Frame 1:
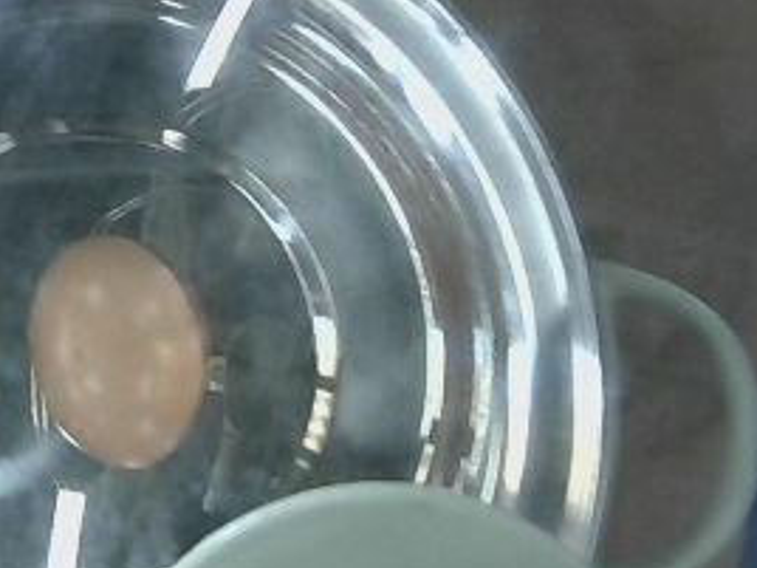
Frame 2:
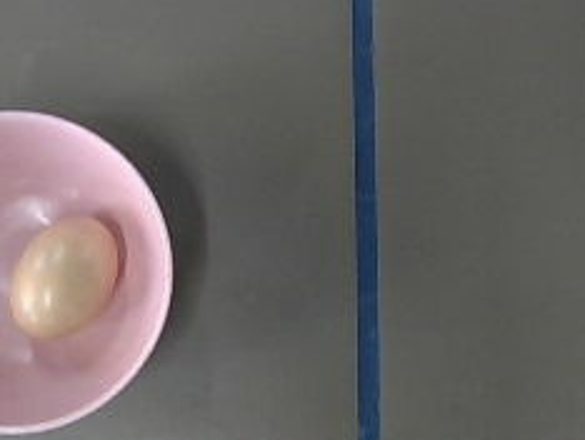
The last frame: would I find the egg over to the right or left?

left

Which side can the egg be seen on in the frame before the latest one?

left

